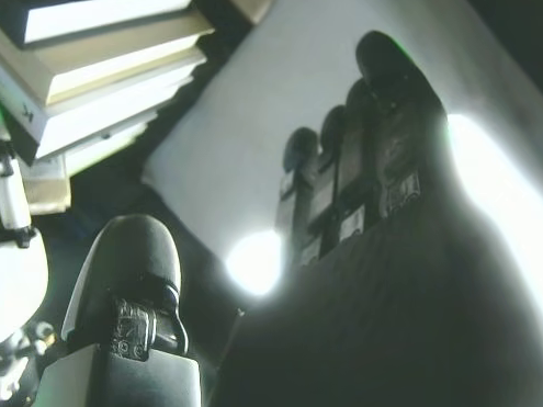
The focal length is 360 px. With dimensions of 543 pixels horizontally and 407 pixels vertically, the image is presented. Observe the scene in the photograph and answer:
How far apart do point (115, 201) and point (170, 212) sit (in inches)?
3.53

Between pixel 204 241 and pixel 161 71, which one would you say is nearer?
pixel 161 71

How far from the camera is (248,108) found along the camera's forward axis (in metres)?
0.451

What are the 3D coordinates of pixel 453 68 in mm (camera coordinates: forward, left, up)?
(332, -175, 131)

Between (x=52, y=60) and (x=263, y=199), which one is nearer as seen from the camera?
(x=52, y=60)

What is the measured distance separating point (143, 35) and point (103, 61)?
4.2cm

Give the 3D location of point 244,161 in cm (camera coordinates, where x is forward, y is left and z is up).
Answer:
(50.1, 3.7, 5.7)

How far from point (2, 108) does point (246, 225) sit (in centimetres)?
35.8

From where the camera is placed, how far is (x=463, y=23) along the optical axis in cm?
35.0

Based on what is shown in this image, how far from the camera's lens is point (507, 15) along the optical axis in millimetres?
375

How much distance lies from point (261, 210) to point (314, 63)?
9.10 inches

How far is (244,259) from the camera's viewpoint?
62.2 centimetres

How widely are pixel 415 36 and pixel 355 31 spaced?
5.5cm

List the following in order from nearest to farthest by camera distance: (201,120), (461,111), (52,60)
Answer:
1. (52,60)
2. (461,111)
3. (201,120)

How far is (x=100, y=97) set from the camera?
259mm

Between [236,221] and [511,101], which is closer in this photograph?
[511,101]

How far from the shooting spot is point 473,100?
33.8 centimetres

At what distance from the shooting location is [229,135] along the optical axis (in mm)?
491

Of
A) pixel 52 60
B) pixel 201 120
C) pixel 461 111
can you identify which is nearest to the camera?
pixel 52 60

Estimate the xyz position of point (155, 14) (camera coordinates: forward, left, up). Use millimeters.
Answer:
(282, 87, 142)

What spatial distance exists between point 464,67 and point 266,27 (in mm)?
206

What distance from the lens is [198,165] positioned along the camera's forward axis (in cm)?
55.4

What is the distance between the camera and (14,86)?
0.770 feet
